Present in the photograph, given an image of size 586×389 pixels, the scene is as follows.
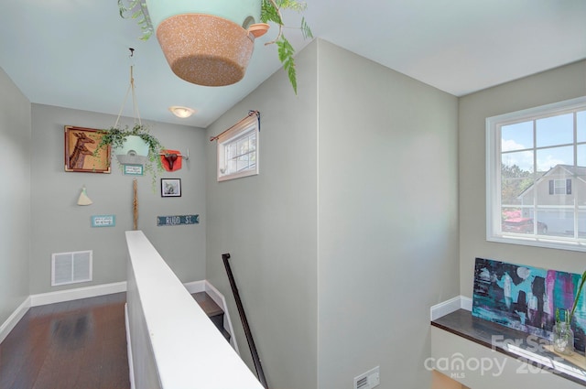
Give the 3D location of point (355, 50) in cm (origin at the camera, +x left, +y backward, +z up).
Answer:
(-46, -185, 105)

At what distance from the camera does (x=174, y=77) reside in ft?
7.54

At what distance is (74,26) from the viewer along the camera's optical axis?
161cm

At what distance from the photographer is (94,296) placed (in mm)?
3219

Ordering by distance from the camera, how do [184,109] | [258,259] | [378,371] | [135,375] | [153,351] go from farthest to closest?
[184,109], [258,259], [378,371], [135,375], [153,351]

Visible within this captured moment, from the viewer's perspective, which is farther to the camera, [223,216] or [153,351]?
[223,216]

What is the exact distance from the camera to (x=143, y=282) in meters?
1.14

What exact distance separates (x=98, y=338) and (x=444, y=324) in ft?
10.6

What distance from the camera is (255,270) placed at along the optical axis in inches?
96.7

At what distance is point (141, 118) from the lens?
342 centimetres

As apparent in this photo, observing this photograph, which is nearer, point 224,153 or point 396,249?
point 396,249

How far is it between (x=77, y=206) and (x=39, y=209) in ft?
1.10

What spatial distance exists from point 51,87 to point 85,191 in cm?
124

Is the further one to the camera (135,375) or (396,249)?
(396,249)

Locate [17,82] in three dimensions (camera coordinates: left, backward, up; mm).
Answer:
(2618, -2402, 1063)

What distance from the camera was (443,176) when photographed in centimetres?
252

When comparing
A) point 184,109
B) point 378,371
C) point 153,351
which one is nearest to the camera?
point 153,351

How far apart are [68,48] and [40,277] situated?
2680mm

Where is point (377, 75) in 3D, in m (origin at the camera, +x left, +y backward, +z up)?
(-0.67, -2.00, 0.94)

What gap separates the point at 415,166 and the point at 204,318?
212 centimetres

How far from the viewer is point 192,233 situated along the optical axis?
3.84 metres

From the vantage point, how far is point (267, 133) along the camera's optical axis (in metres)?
2.27

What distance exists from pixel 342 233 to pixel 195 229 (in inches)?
110
